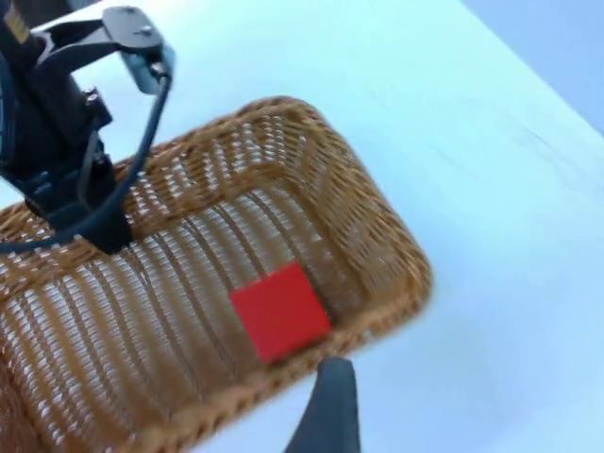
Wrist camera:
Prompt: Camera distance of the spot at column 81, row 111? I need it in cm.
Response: 36 cm

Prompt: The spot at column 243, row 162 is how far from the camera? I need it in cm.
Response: 54 cm

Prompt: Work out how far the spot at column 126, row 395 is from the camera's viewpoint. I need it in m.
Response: 0.48 m

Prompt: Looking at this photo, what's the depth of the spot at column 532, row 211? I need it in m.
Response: 0.55 m

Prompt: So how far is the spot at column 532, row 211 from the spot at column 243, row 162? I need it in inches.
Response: 11 in

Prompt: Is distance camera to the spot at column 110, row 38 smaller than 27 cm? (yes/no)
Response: no

